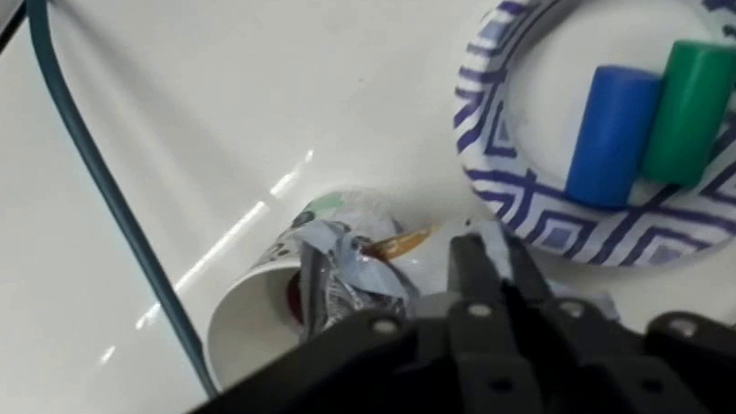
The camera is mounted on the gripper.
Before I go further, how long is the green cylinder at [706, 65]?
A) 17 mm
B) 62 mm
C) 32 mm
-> B) 62 mm
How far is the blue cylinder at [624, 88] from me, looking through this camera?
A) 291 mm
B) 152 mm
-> A) 291 mm
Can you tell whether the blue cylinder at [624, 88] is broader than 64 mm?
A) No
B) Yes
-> A) No
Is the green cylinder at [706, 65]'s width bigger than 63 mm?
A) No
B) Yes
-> A) No
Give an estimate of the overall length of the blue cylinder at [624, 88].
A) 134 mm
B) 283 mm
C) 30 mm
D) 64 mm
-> D) 64 mm
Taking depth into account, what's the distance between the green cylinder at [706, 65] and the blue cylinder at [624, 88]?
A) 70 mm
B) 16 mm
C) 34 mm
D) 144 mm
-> C) 34 mm
